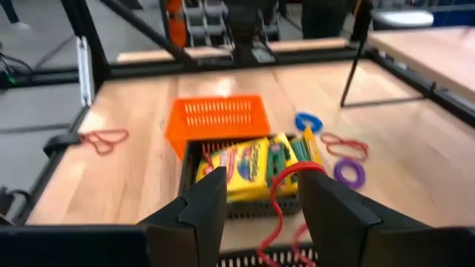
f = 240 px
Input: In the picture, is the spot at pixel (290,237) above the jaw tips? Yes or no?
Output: No
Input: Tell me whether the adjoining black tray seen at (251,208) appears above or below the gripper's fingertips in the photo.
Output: Below
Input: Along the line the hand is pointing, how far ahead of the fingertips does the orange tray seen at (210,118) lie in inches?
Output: 12.8 inches
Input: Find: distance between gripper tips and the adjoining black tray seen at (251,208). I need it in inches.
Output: 7.1 inches
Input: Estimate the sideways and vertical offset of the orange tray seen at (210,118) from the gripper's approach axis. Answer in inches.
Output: 2.5 inches to the left and 2.8 inches down
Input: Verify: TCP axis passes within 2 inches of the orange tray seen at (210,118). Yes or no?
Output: No
